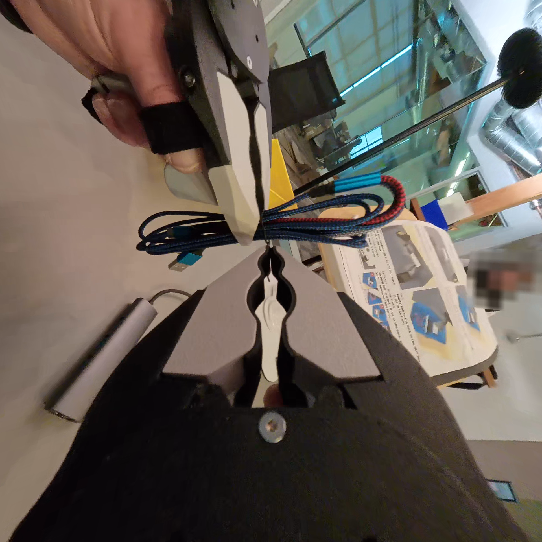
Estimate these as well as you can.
When the surface at (382, 193) and the surface at (452, 216) are compared by distance to the camera, the closer is the surface at (452, 216).
Depth-wise, of the surface at (89, 342) and the surface at (287, 531), the nearer is the surface at (287, 531).
Of the surface at (218, 45) and the surface at (346, 372), the one in front from the camera's view is the surface at (346, 372).
From the viewpoint of this photo, the surface at (70, 424) is 17.9 centimetres away.
The distance separating the surface at (89, 342) and the surface at (452, 216) is roughly 185.6 centimetres.
